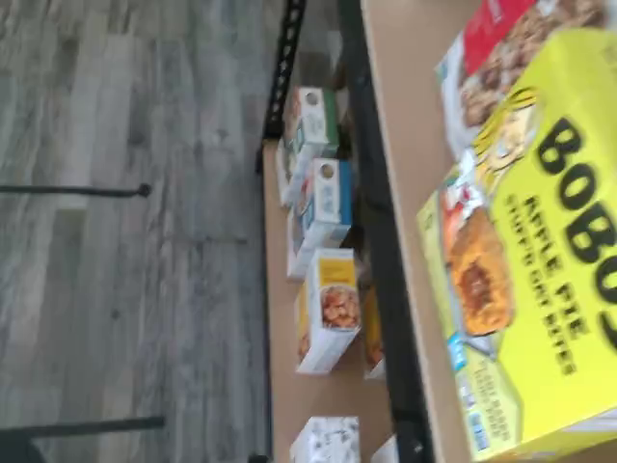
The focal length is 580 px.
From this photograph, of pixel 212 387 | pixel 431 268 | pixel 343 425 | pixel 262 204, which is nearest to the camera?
pixel 431 268

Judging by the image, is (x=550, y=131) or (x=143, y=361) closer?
(x=550, y=131)

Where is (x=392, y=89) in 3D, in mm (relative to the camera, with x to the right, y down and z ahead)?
(58, -115, 440)

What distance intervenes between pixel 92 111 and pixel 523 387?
1.247 meters

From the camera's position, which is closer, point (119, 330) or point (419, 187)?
point (419, 187)

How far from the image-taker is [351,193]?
0.955 metres

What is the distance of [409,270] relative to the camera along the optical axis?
0.362 metres

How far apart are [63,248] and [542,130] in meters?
1.040

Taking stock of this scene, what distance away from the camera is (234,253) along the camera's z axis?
1.171 metres

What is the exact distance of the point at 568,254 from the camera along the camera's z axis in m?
0.238

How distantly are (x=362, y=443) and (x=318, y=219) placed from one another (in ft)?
1.223

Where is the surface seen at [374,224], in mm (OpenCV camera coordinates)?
(42, -13, 424)

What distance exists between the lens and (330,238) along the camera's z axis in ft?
3.119

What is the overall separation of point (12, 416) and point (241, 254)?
48.3 centimetres

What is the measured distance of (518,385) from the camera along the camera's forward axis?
26.8 centimetres

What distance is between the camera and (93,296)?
107.5 centimetres

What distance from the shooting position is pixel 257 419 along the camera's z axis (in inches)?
39.76

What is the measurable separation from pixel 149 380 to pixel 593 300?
2.976 feet

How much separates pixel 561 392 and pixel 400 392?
133mm

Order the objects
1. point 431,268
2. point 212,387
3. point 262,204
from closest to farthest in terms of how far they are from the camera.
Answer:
1. point 431,268
2. point 212,387
3. point 262,204

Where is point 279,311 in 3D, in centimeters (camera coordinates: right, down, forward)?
(-6.8, 12.4, 104.4)

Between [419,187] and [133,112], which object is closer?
[419,187]

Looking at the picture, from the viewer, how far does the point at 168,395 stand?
39.52 inches
